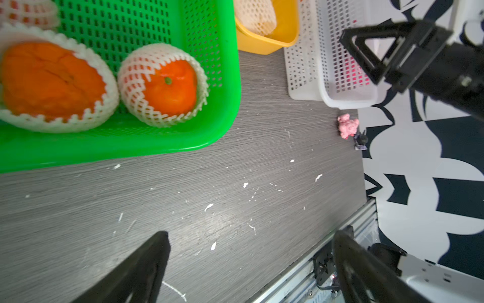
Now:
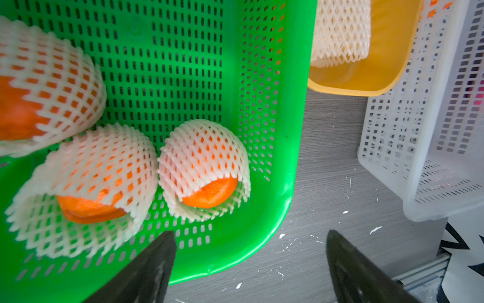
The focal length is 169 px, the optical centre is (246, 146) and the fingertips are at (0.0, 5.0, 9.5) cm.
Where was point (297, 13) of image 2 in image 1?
out of view
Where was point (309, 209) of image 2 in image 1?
[263, 157]
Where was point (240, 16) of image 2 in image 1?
out of view
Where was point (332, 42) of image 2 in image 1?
[251, 10]
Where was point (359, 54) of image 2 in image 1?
[271, 22]
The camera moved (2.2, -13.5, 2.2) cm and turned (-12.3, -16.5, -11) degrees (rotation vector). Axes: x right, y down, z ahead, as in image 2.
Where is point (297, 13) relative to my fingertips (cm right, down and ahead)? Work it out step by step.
Same point in image 1: out of view, so can't triangulate
Estimated depth ≈ 11.3 cm
Right of the camera ≈ 3.4 cm
Down from the camera ≈ -8.3 cm
From the fingertips = (right, down, depth) − fingertips = (3.4, -8.3, 11.3) − (0.0, 5.0, 9.5) = (3.4, -13.3, 1.8) cm
Between the fingers? no
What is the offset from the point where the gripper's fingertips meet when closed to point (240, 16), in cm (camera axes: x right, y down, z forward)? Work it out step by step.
Same point in image 1: out of view, so can't triangulate
Estimated depth ≈ 17.1 cm
Right of the camera ≈ -0.6 cm
Down from the camera ≈ -12.3 cm
From the fingertips = (right, down, depth) − fingertips = (-0.6, -12.3, 17.1) − (0.0, 5.0, 9.5) = (-0.6, -17.3, 7.6) cm
Between the fingers? no
